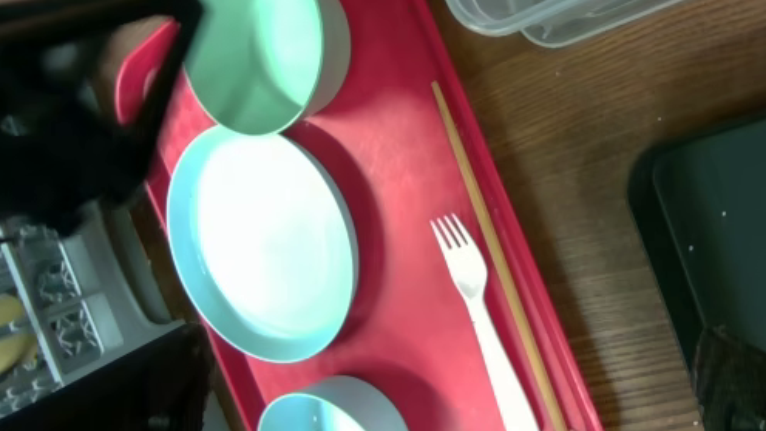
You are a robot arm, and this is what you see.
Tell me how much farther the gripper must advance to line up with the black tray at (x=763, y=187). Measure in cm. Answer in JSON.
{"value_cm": 14.7}
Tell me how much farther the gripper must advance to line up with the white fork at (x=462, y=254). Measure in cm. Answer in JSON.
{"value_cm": 19.0}
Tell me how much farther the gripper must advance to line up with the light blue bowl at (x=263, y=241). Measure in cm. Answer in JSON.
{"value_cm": 25.5}
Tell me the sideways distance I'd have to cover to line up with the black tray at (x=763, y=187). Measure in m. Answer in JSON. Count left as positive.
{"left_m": -0.152}
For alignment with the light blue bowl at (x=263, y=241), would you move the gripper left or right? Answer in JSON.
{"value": "left"}
